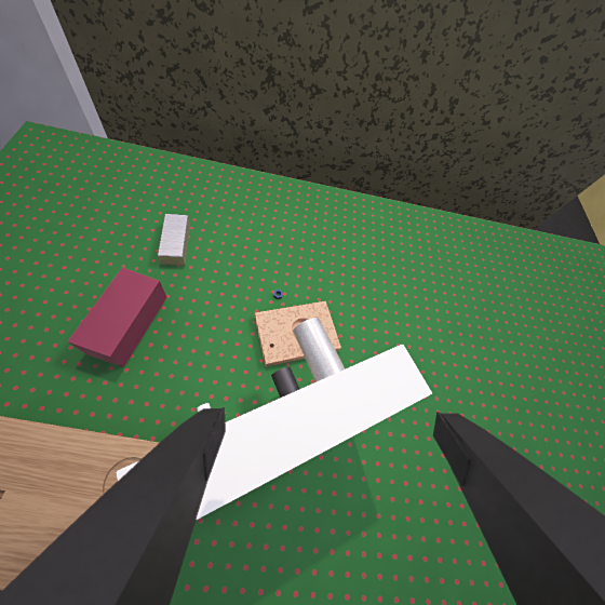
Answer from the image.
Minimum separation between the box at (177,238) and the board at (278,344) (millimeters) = 102
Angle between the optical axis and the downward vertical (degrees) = 29
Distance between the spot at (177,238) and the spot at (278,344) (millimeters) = 168
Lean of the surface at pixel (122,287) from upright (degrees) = 90
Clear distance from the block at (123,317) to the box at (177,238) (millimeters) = 35
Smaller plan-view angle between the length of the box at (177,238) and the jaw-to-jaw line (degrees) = 85
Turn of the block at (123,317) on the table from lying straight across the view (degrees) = 73
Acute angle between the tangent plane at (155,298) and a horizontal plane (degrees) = 89
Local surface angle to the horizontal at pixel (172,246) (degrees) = 0
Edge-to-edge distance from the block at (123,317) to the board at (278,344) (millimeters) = 97
